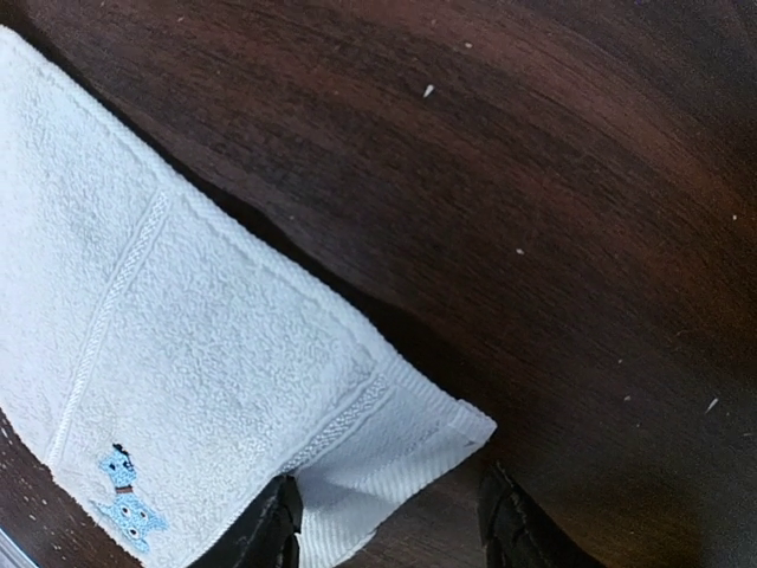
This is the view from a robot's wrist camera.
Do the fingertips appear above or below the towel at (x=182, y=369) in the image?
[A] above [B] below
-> B
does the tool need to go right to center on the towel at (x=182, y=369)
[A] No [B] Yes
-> A
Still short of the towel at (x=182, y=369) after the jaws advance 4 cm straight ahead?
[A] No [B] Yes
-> A
